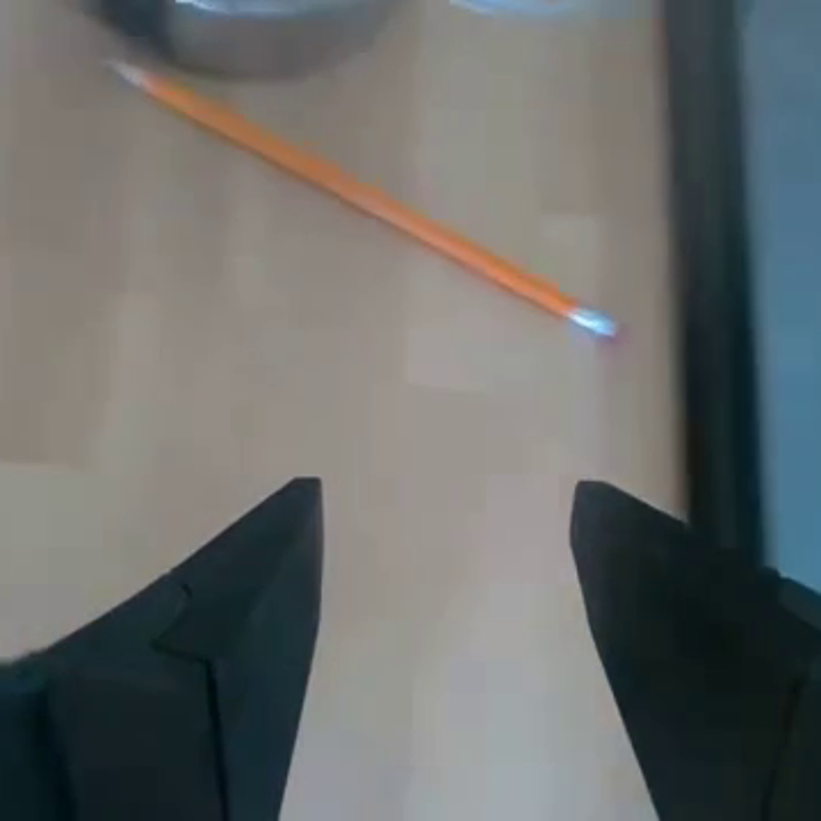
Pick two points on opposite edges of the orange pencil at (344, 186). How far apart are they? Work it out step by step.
Real span ~ 19.1 cm
Endpoints: (109, 60), (613, 331)
Span in pixels = sqrt((613 - 109)**2 + (331 - 60)**2) = 572 px
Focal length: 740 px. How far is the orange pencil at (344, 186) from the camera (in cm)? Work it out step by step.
Distance from the camera = focal length * real span / span in pixels = 740 * 19.1 / 572 = 24.7 cm
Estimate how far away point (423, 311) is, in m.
0.246
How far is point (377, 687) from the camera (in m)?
0.223
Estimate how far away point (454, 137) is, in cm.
25.9
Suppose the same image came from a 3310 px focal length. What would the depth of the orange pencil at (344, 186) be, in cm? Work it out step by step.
Distance from the camera = focal length * real span / span in pixels = 3310 * 19.1 / 572 = 110.5 cm
